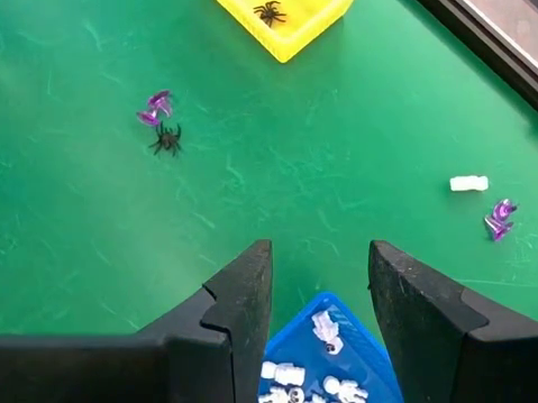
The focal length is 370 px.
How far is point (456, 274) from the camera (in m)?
0.320
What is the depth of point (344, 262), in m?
0.318
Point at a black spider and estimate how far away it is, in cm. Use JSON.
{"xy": [167, 138], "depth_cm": 33.3}
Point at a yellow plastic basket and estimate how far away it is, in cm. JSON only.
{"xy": [315, 19], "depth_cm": 30.3}
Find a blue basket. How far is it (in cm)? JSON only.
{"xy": [359, 364], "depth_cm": 29.6}
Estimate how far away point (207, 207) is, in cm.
32.2
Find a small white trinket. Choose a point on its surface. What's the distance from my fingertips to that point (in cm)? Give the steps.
Where the fingertips would meet: pixel (330, 261), depth ≈ 10.9 cm
Small white trinket: pixel (467, 183), depth ≈ 32.5 cm
Ahead = object depth − fingertip depth = 32.5 − 10.9 = 21.6 cm
Right of the fingertips ≈ 14.4 cm
Down from the fingertips ≈ -3.2 cm
Distance = √(ahead² + right² + down²) = √(21.6² + 14.4² + (-3.2)²) = 26.2 cm
